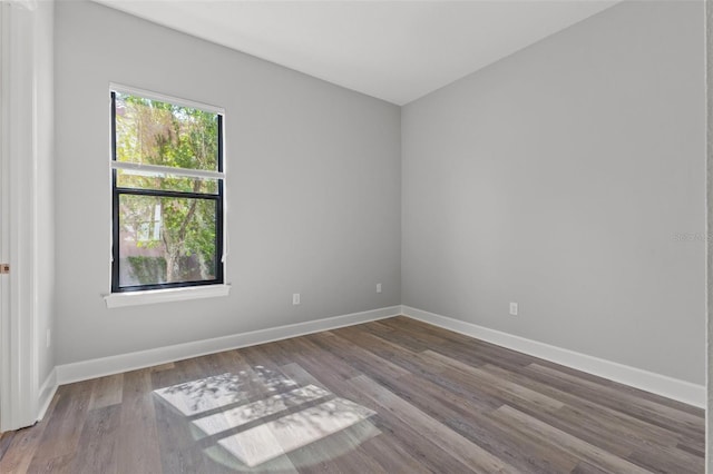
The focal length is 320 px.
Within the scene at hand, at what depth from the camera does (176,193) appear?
115 inches

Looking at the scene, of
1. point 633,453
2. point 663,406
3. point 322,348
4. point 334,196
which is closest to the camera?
point 633,453

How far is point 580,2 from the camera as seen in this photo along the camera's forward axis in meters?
2.48

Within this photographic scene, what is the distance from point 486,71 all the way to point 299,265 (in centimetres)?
292

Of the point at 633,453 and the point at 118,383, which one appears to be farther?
the point at 118,383

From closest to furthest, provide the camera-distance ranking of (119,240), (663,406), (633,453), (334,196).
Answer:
(633,453) → (663,406) → (119,240) → (334,196)

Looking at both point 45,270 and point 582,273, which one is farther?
point 582,273

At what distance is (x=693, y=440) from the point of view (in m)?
1.78

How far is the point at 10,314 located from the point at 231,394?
53.1 inches

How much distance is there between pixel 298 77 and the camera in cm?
358

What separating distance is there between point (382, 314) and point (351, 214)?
141 cm

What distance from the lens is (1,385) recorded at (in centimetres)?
182

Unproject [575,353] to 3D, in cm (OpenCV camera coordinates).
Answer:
(188, 100, 274)

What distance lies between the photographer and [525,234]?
310cm

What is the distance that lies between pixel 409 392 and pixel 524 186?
2190 millimetres

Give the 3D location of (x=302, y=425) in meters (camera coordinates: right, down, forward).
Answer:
(-0.32, 1.13, 1.91)

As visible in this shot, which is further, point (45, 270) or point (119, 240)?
point (119, 240)

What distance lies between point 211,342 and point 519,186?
3340 millimetres

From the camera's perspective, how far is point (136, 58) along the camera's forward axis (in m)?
2.69

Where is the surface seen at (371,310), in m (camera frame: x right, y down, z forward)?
(0.20, 0.97, 4.19)

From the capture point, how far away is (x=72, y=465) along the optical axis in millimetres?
1562

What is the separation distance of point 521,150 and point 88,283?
3955 mm

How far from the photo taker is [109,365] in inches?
101
